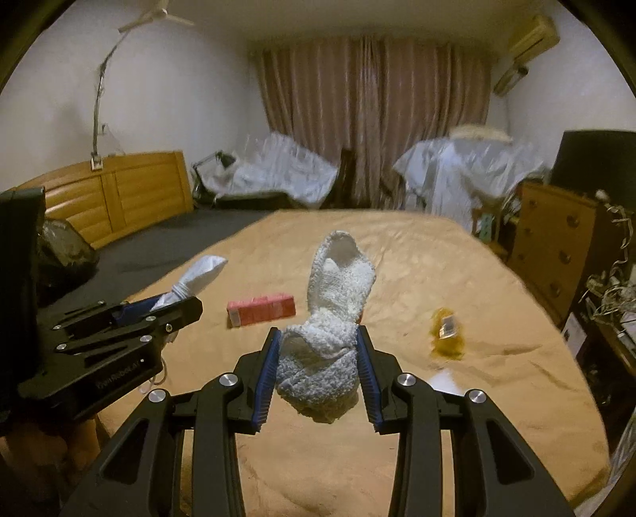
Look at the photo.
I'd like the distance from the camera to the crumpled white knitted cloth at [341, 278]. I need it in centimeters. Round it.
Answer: 13 centimeters
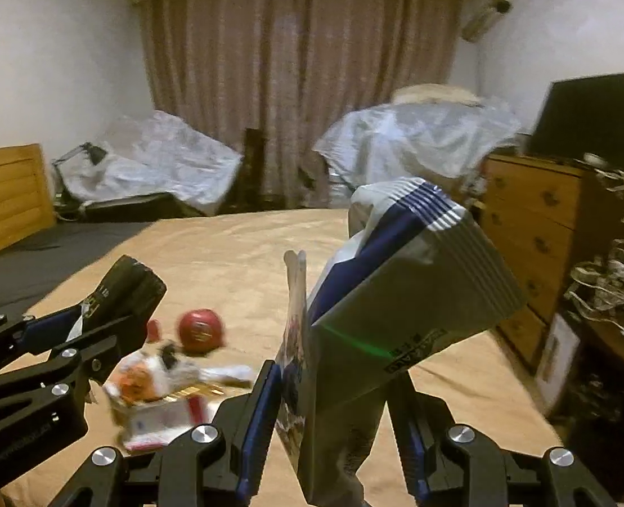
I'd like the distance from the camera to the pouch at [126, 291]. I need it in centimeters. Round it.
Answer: 15 centimeters
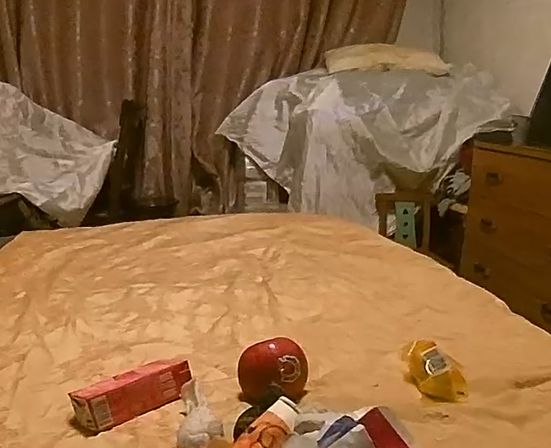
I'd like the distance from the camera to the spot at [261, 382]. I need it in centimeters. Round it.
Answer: 50 centimeters
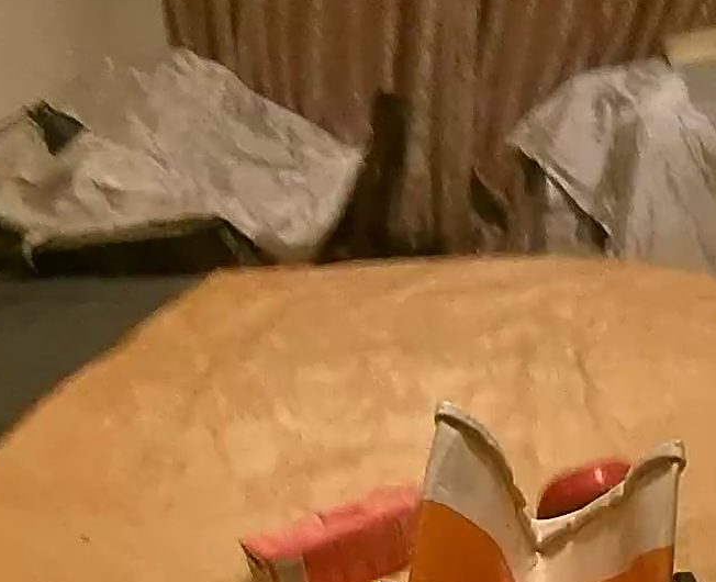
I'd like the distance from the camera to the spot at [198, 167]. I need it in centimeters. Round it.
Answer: 214 centimeters
